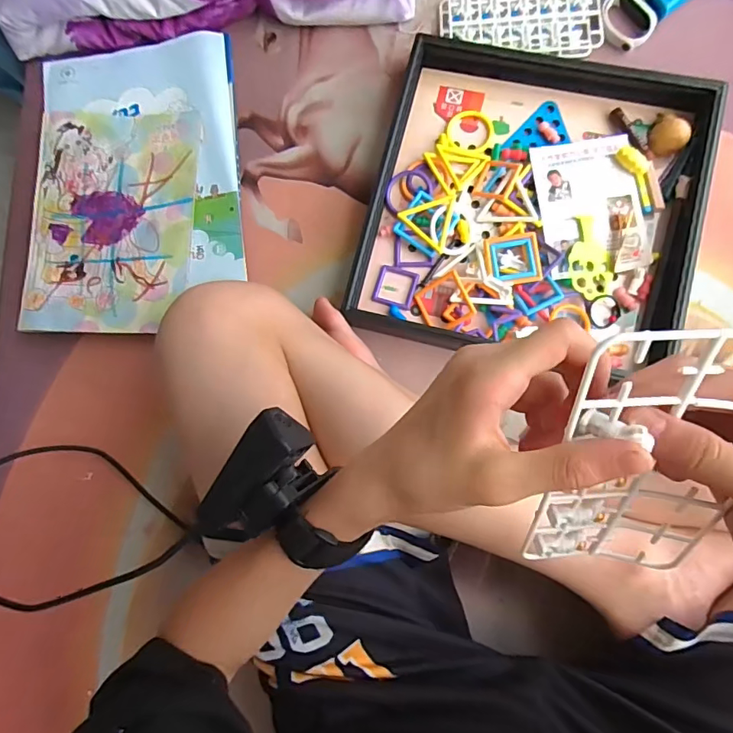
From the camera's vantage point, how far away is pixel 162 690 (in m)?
0.256

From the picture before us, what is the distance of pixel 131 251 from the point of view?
0.493m

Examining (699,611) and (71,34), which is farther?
(71,34)

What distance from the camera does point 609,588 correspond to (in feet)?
1.196

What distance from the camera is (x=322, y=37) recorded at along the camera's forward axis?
0.534 meters

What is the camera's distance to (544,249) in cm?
46.5

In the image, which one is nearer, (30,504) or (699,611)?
(699,611)

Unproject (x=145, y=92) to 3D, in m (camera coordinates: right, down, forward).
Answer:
(-0.240, -0.299, 0.524)

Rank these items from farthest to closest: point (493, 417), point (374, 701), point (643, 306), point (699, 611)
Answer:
1. point (643, 306)
2. point (699, 611)
3. point (374, 701)
4. point (493, 417)

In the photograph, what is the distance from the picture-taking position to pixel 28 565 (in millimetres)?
458

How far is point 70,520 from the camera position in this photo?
471 millimetres

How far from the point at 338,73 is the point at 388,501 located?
1.597 ft

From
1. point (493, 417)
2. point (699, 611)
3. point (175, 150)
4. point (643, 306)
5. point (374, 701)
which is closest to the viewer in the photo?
point (493, 417)

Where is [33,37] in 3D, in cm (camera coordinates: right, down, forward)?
(-36.4, -35.9, 52.5)

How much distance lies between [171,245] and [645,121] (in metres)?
0.489

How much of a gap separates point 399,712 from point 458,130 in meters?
0.509

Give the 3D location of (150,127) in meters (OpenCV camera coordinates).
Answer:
(-0.228, -0.253, 0.510)

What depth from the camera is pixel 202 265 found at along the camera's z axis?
48.4 cm

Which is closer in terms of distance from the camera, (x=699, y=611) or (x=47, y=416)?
(x=699, y=611)

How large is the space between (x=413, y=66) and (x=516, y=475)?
1.465ft

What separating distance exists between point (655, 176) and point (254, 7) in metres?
0.453

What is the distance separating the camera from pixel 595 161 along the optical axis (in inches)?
18.48

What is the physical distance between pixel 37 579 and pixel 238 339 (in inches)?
13.24
